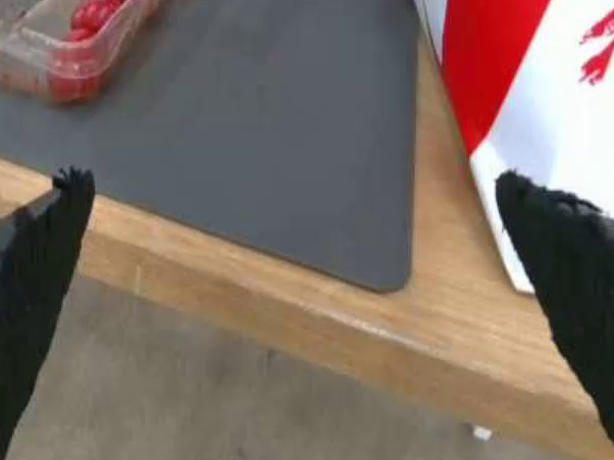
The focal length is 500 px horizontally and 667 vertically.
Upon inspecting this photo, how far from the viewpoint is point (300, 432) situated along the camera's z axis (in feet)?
3.255

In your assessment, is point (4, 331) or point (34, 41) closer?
point (4, 331)

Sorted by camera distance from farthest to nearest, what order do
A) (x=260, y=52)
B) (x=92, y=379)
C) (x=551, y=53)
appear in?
1. (x=92, y=379)
2. (x=260, y=52)
3. (x=551, y=53)

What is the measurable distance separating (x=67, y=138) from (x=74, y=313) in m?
0.921

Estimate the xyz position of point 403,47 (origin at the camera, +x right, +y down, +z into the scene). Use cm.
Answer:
(6.5, -9.4, 34.3)

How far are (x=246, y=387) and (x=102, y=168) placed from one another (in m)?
0.851

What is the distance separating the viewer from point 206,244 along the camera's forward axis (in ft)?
0.666

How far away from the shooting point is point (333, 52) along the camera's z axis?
1.046 ft

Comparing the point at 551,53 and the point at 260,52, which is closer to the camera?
the point at 551,53

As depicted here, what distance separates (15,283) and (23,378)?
14 mm

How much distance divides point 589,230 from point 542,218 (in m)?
0.014

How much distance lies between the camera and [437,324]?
20.4cm

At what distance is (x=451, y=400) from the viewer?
20.0 centimetres

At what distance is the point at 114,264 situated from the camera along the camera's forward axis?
0.202m

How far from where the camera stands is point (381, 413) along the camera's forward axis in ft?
3.483

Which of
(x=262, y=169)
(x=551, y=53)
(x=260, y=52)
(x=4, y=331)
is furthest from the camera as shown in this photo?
(x=260, y=52)

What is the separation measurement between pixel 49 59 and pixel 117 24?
0.037 meters

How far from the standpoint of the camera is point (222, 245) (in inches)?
8.03

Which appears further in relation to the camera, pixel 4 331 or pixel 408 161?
pixel 408 161

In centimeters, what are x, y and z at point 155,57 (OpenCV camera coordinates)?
(-8.6, -7.4, 27.2)

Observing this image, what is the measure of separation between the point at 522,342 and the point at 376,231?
0.066 meters

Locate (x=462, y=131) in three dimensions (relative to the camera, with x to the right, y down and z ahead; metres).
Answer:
(0.071, -0.035, 0.234)

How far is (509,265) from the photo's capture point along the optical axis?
21.8cm
